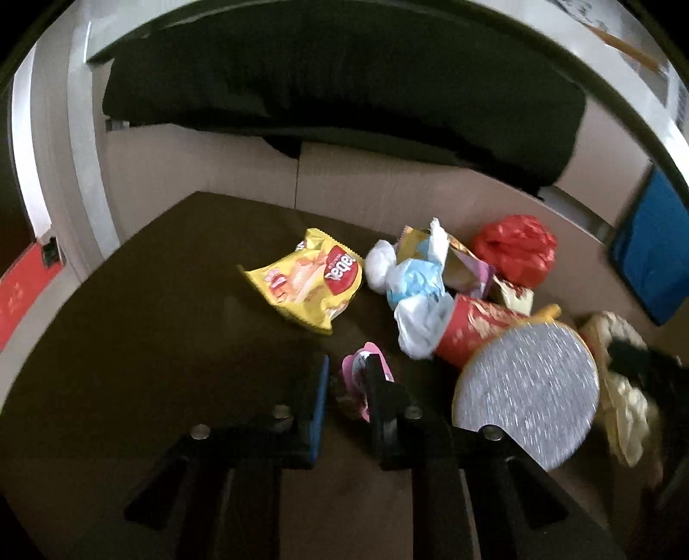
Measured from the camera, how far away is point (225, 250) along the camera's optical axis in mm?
243

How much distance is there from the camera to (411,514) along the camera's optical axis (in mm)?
110

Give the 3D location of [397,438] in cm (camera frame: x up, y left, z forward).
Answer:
(-4.4, -1.6, 6.9)

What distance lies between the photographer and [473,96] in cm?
17.5

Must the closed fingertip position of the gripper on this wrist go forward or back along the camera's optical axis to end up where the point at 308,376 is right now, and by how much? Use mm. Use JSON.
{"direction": "back", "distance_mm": 25}

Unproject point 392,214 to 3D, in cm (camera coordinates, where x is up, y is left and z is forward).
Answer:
(9.1, -5.7, 30.4)

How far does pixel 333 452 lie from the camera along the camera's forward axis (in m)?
0.135

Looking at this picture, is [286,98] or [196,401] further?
[286,98]

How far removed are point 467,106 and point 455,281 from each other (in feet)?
0.557

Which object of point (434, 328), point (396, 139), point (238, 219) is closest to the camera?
point (434, 328)

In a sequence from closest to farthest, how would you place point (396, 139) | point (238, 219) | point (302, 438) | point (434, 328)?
point (302, 438), point (434, 328), point (396, 139), point (238, 219)

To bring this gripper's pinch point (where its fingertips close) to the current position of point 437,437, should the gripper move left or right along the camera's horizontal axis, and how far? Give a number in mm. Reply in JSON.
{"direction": "right", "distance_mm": 27}

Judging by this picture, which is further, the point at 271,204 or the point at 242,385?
the point at 271,204

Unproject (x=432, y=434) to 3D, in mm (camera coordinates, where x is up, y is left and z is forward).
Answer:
(-42, -25, 65)

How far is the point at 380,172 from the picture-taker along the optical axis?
0.899 ft

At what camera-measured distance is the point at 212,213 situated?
0.945 feet

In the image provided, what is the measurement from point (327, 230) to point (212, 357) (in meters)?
0.193

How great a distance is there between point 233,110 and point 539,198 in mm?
374

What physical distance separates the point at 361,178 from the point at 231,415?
26.6 centimetres

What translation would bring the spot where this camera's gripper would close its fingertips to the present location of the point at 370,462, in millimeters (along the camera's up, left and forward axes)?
(-67, -16, 3)

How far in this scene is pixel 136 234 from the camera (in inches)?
9.25

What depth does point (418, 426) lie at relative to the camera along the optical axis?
0.070 metres

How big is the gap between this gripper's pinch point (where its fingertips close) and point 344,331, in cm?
7.0

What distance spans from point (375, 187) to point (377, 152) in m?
0.050

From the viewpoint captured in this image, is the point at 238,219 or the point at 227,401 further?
the point at 238,219

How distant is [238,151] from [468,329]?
0.328 metres

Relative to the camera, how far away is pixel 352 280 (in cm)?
21.6
